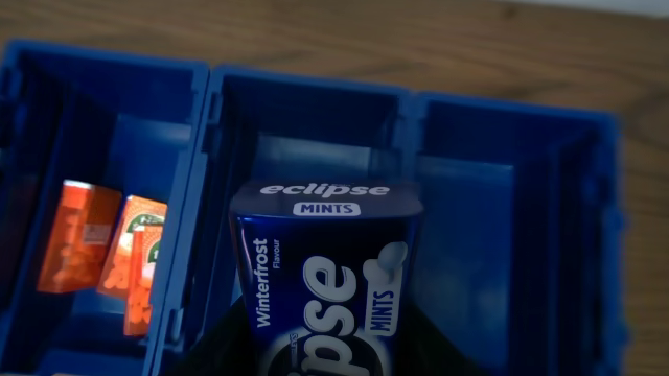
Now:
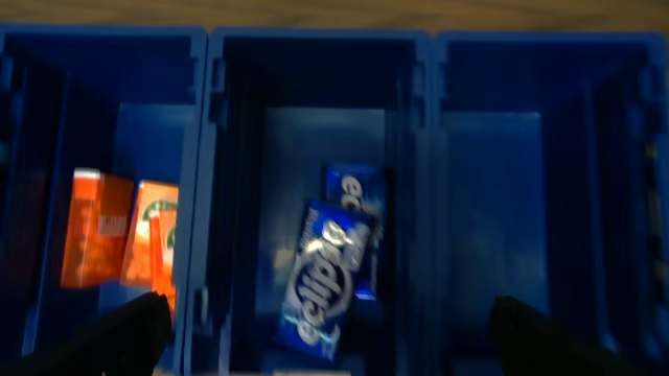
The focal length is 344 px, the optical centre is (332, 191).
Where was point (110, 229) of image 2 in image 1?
[93, 237]
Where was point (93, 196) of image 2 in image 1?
[81, 205]
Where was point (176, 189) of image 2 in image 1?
[163, 205]
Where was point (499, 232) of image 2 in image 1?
[466, 273]
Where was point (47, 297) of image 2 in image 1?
[22, 300]
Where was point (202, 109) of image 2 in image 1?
[196, 137]
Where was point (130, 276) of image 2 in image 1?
[107, 285]
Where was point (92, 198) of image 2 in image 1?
[79, 207]
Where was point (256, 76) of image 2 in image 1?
[252, 108]
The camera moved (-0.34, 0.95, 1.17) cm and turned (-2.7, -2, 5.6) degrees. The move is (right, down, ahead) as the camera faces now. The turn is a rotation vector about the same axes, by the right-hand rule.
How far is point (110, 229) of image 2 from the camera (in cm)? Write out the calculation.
Match in image 1: (93, 237)
Lens distortion: small
Corrected for the turn = (93, 237) rotated by (2.7, 2, -5.6) degrees = (116, 242)
Parallax in y = 242 - 229 = 13 px
Pixels from centre = 242 - 191 = 51 px
Depth = (focal length * move down - pixels from centre * move ahead) / parallax = (344 * 0.95 - 51 * 1.17) / 13 = (326.8 - 59.67) / 13 = 267.13 / 13 = 20.5 cm
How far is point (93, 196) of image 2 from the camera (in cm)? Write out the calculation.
Match in image 1: (81, 205)
Lens distortion: small
Corrected for the turn = (81, 205) rotated by (2.7, 2, -5.6) degrees = (101, 212)
Parallax in y = 212 - 196 = 16 px
Pixels from centre = 212 - 191 = 21 px
Depth = (focal length * move down - pixels from centre * move ahead) / parallax = (344 * 0.95 - 21 * 1.17) / 16 = (326.8 - 24.57) / 16 = 302.23 / 16 = 18.9 cm
